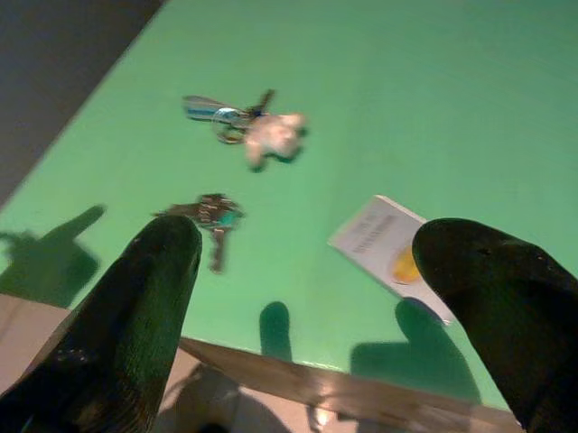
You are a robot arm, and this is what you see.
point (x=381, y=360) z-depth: 0.194 m
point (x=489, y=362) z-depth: 0.081 m
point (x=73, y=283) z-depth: 0.237 m
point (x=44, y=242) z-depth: 0.258 m
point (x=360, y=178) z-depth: 0.259 m
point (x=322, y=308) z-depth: 0.214 m
